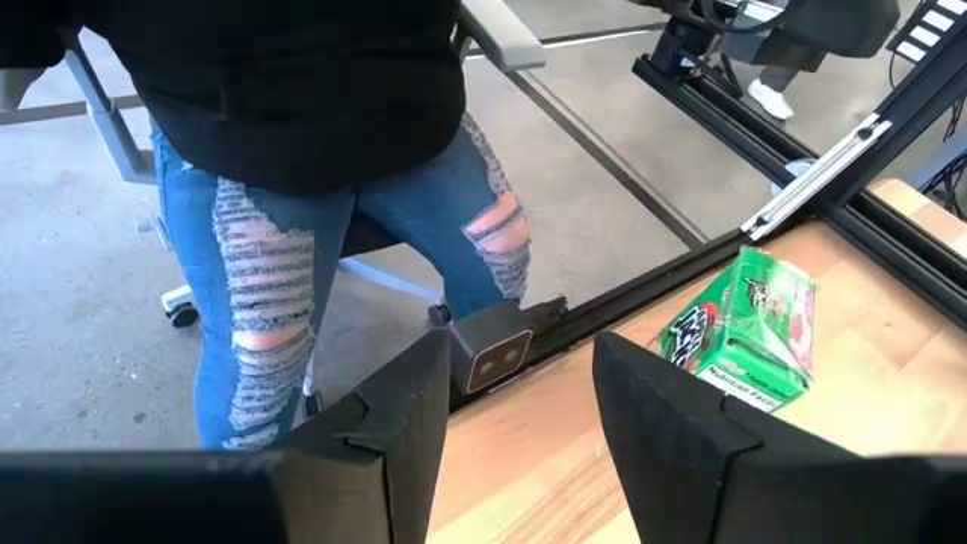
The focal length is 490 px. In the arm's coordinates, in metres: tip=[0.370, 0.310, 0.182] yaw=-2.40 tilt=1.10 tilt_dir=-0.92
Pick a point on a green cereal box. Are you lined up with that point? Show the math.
Green cereal box: pixel (736, 339)
Spot straight below the gripper: below the picture
Offset right in the picture ~ 0.119 m
Offset up in the picture ~ 0.065 m
Picture right, in the arm's axes = (cos(yaw), sin(yaw)) = (cos(-2.40), sin(-2.40)) = (-0.737, -0.675)
Picture up, in the arm's axes = (-sin(yaw), cos(yaw)) = (0.675, -0.737)
Move = offset right * picture right + offset up * picture up = 0.119 * (-0.737, -0.675) + 0.065 * (0.675, -0.737) = (-0.044, -0.128) m
New position = tip + move = (0.370, 0.310) + (-0.044, -0.128) = (0.326, 0.182) m
Distance to move = sqrt((-0.044)**2 + (-0.128)**2) = 0.135 m
Lined up (within 0.02 m)? 0.135 >= 0.02, so no
